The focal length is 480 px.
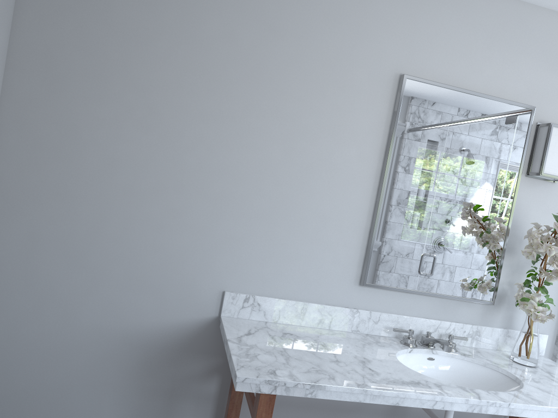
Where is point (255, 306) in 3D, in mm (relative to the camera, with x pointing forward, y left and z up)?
(2127, 104, -428)

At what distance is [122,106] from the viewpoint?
1967mm

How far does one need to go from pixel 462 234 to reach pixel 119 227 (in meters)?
1.56

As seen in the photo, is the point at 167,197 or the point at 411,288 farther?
the point at 411,288

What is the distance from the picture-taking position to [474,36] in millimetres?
2247

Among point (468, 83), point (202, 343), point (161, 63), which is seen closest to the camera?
point (161, 63)

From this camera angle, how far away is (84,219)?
197 centimetres

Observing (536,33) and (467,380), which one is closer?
(467,380)

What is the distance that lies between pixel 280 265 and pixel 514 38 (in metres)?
1.54

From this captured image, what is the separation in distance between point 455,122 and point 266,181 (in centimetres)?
92

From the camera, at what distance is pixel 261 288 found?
215 centimetres

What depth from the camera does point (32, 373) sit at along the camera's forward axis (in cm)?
198

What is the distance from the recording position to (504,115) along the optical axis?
228 centimetres

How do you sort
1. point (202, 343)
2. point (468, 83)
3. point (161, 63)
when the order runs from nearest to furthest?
point (161, 63), point (202, 343), point (468, 83)

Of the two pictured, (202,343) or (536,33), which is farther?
(536,33)

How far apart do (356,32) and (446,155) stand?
0.69 meters

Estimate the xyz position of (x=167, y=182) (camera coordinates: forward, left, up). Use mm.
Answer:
(2027, 470, 113)

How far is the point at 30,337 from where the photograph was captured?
6.46 ft

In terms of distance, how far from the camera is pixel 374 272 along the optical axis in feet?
7.28

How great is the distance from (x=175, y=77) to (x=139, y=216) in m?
0.60

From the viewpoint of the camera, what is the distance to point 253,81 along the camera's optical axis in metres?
2.06

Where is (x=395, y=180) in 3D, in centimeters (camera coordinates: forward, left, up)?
(220, -53, 13)

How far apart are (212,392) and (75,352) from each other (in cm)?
61
